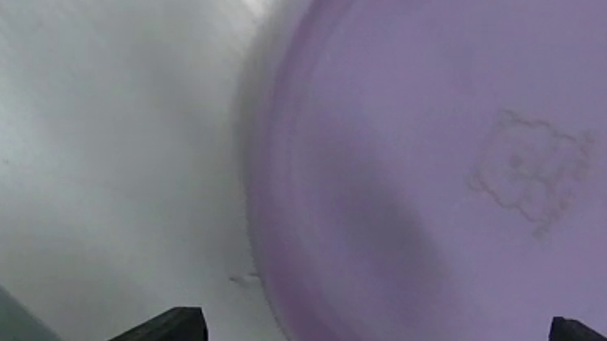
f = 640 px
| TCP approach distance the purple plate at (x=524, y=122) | 9.6 centimetres |
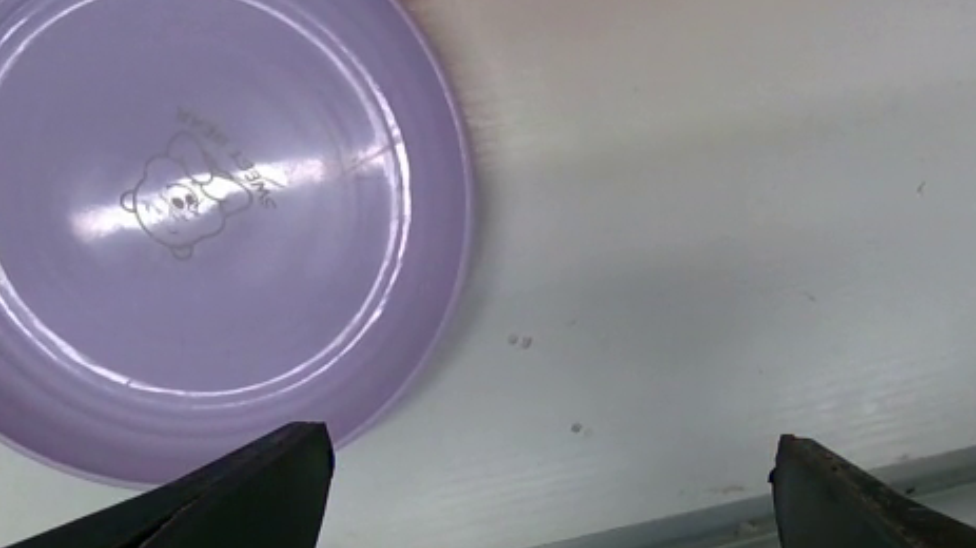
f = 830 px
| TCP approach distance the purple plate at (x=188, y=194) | 14.2 centimetres |
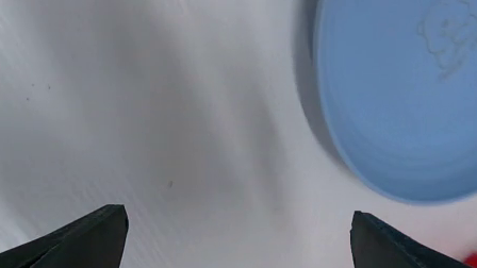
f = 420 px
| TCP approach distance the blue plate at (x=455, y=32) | 13.0 centimetres |
